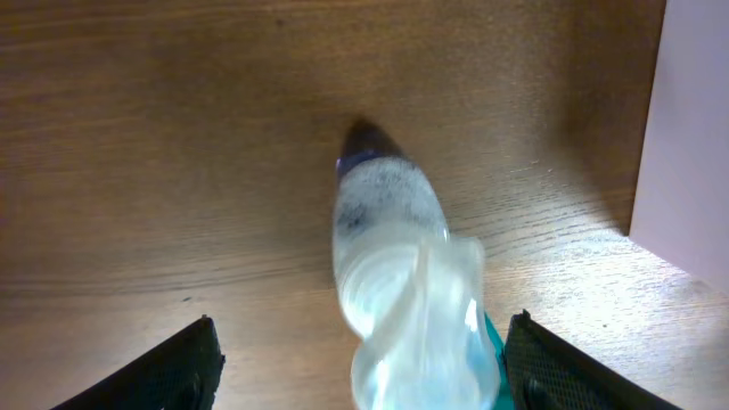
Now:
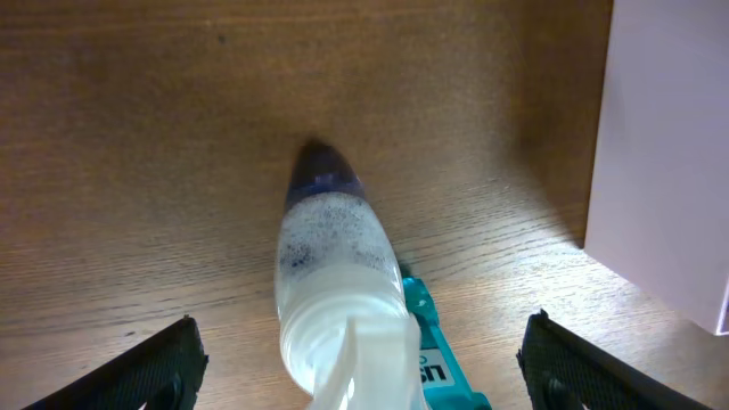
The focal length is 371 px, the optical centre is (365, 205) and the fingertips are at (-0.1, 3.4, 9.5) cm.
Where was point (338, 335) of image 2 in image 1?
[396, 280]
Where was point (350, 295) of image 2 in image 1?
[404, 247]
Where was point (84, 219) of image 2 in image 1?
[151, 190]
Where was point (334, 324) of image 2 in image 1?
[391, 270]
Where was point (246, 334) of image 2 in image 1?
[289, 306]
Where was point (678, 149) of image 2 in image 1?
out of view
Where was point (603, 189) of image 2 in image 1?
[652, 168]
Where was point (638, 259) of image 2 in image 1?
[685, 242]
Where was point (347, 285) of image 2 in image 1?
[401, 239]
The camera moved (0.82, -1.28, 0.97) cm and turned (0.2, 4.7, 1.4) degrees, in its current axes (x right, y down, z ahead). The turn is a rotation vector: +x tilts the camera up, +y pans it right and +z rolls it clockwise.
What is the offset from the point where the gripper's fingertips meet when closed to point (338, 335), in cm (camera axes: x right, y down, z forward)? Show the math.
Same point in image 1: (396, 280)
Lens distortion: small
With the camera's turn undone = (396, 280) rotated by (-0.2, -4.7, -1.4) degrees = (367, 281)
Shift in y = 281 − 335 = -54 px
Pixels from centre = 281 − 205 = 76 px
Depth = (focal length × move down − pixels from centre × move ahead) / shift = (371 × (-1.28) − 76 × 0.97) / (-54) = (-474.88 − 73.72) / (-54) = -548.6 / (-54) = 10.2 cm
Right of the camera = (x − centre x) × depth / focal length = (338 − 365) × 10.2 / 371 = -0.7 cm
Down from the camera = (y − centre y) × depth / focal length = (335 − 205) × 10.2 / 371 = 3.6 cm
From the fingertips = (right, down, depth) − fingertips = (-0.7, 3.6, 10.2) − (-0.1, 3.4, 9.5) = (-0.6, 0.2, 0.7) cm
Is that point where the fingertips would close? maybe
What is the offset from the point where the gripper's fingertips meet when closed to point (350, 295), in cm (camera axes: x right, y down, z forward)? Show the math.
Same point in image 1: (404, 247)
Lens distortion: small
With the camera's turn undone = (404, 247) rotated by (-0.2, -4.7, -1.4) degrees = (374, 247)
Shift in y = 247 − 295 = -48 px
Pixels from centre = 247 − 205 = 42 px
Depth = (focal length × move down − pixels from centre × move ahead) / shift = (371 × (-1.28) − 42 × 0.97) / (-48) = (-474.88 − 40.74) / (-48) = -515.62 / (-48) = 10.7 cm
Right of the camera = (x − centre x) × depth / focal length = (350 − 365) × 10.7 / 371 = -0.4 cm
Down from the camera = (y − centre y) × depth / focal length = (295 − 205) × 10.7 / 371 = 2.6 cm
From the fingertips = (right, down, depth) − fingertips = (-0.4, 2.6, 10.7) − (-0.1, 3.4, 9.5) = (-0.3, -0.8, 1.2) cm
Is that point where the fingertips would close? maybe
